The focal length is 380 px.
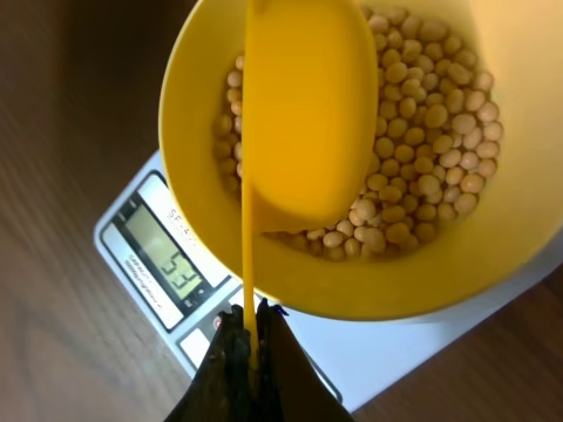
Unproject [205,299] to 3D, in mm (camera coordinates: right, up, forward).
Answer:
(-38, -44, 188)

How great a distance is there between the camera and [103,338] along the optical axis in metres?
0.22

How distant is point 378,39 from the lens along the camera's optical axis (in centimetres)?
13.9

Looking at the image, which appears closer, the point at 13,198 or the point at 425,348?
the point at 425,348

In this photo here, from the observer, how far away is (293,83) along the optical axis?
9.5 cm

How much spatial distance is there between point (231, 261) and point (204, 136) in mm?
49

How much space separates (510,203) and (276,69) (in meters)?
0.08

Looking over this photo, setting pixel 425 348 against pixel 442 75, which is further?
pixel 425 348

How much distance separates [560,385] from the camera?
0.17 meters

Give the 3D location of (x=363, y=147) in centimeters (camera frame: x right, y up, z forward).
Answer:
(2.2, 1.7, 10.5)

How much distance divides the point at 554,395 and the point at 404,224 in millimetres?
110

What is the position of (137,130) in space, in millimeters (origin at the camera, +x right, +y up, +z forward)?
(-85, 48, 217)

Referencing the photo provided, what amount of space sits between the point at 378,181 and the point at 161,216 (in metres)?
0.11

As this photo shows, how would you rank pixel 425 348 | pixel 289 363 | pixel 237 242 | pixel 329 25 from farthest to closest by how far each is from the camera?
pixel 425 348 → pixel 237 242 → pixel 329 25 → pixel 289 363

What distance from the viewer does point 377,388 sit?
0.17 meters

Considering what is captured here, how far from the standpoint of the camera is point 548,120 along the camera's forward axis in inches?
4.35

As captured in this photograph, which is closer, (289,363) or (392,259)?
(289,363)

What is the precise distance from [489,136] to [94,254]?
0.691 ft

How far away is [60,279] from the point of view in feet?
0.75

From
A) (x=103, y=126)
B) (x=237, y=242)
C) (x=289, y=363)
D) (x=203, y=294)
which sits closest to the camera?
(x=289, y=363)

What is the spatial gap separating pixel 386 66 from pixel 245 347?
11.0 centimetres

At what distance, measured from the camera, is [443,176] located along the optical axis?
0.14 meters

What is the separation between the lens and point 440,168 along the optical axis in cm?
13.7
